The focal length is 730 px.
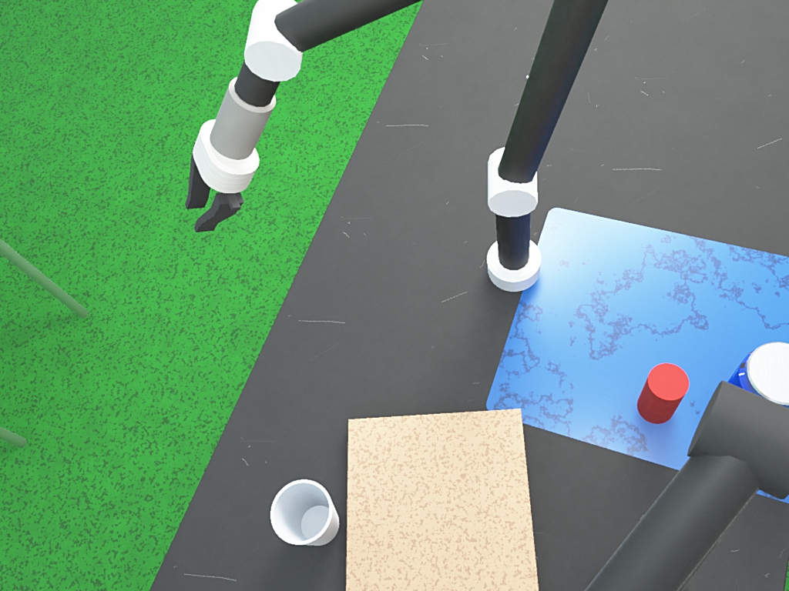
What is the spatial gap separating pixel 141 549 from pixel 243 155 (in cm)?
129.9

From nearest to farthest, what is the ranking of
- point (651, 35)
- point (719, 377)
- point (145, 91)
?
point (719, 377), point (651, 35), point (145, 91)

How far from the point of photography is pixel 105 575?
5.674ft

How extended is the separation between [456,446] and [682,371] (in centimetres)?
26.3

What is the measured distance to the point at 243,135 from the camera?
754 mm

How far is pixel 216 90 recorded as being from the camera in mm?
2388

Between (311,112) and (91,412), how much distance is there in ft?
3.57

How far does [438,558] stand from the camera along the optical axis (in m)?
0.80

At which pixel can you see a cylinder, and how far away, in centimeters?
[663, 393], 77.9 centimeters

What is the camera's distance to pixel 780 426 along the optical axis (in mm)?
461

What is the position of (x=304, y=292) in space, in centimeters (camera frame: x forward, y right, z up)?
(100.2, -12.3, 0.4)

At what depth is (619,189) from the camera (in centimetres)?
99.9

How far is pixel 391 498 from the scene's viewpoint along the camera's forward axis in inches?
32.99

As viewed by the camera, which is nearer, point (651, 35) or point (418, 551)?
point (418, 551)

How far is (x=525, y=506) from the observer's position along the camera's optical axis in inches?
31.94

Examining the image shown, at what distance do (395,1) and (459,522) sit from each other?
1.782 ft

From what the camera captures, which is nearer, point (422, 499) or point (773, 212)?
point (422, 499)

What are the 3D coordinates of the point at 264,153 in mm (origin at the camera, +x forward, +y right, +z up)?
(2236, -396, 433)
